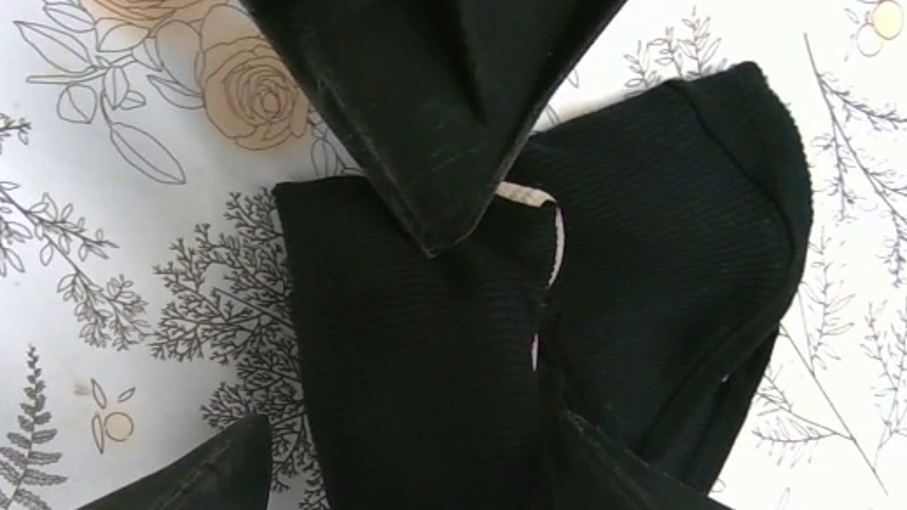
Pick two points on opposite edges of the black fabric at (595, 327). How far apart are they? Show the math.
True span ≈ 13.1 cm
Opposite edges: (306, 404), (799, 273)
Span in the image = √((799 − 306)² + (404 − 273)²) = 510 px
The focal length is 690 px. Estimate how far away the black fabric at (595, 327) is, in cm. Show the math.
Depth = focal length × true span ÷ span in the image = 690 × 13.1 ÷ 510 = 17.7 cm
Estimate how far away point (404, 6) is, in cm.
9.4
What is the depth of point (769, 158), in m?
0.178
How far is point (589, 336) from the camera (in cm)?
17.6
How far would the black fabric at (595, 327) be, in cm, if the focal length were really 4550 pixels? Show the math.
Depth = focal length × true span ÷ span in the image = 4550 × 13.1 ÷ 510 = 116.9 cm
